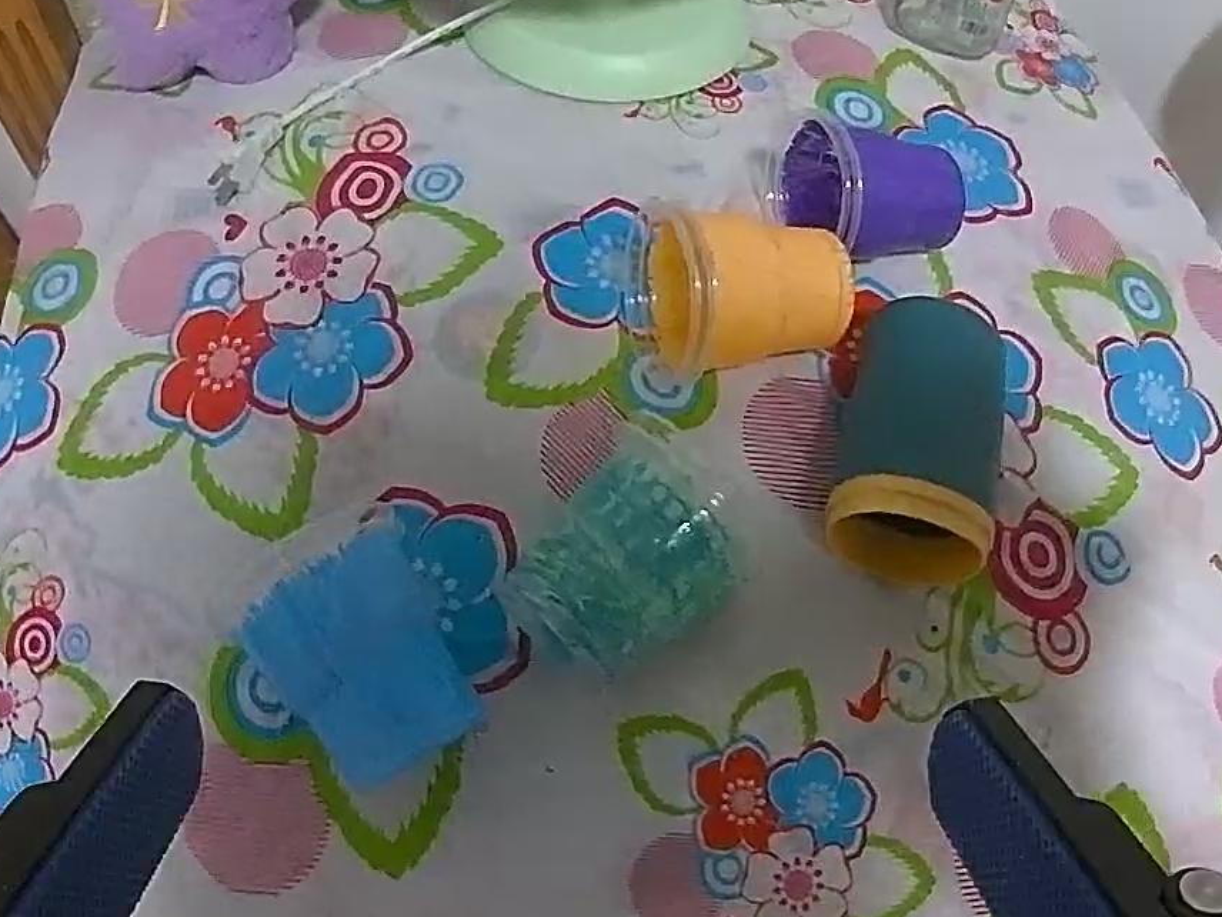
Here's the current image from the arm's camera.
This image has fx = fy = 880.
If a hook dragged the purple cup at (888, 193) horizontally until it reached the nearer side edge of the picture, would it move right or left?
Right.
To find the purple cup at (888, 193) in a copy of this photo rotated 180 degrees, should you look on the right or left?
Left.
